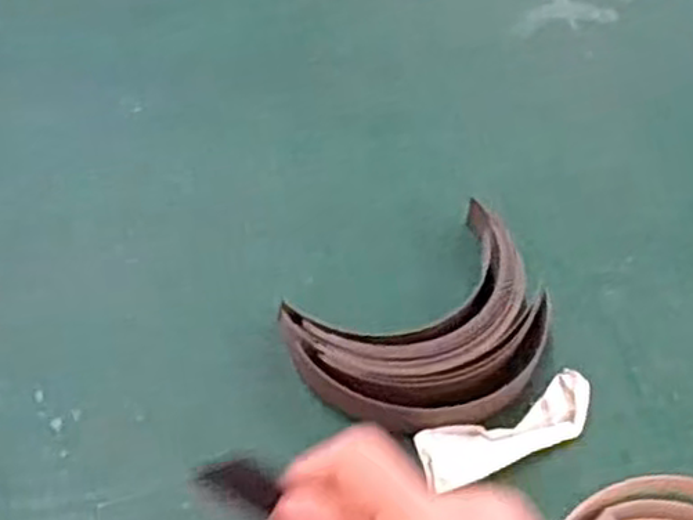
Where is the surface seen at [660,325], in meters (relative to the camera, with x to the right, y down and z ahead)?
(0.195, 0.041, 0.590)

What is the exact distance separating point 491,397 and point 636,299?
0.430ft

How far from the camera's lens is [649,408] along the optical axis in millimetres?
555

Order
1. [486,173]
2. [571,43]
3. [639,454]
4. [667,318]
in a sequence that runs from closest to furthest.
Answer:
[639,454], [667,318], [486,173], [571,43]

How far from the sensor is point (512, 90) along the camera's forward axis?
722 millimetres

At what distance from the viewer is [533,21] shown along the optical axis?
2.599 feet

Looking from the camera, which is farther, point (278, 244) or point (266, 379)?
point (278, 244)

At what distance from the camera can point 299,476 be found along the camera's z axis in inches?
10.63

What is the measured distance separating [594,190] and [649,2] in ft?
0.792

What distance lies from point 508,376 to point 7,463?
289 mm

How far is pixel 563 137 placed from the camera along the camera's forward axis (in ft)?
2.247

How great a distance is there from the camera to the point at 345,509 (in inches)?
10.39

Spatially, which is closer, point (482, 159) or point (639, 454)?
point (639, 454)

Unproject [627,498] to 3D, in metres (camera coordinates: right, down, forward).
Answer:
(0.148, 0.126, 0.498)

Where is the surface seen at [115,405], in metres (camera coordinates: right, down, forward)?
(-0.137, 0.087, 0.547)

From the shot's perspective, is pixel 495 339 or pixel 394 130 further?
pixel 394 130

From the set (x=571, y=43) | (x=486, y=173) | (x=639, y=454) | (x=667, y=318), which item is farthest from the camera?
(x=571, y=43)

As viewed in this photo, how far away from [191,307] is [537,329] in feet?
0.705

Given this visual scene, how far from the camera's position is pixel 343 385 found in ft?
1.756

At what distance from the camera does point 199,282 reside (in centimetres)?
60.2

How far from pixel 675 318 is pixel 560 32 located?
0.295 metres

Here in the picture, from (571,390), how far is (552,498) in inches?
2.57

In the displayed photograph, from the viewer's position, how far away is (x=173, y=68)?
72.5cm
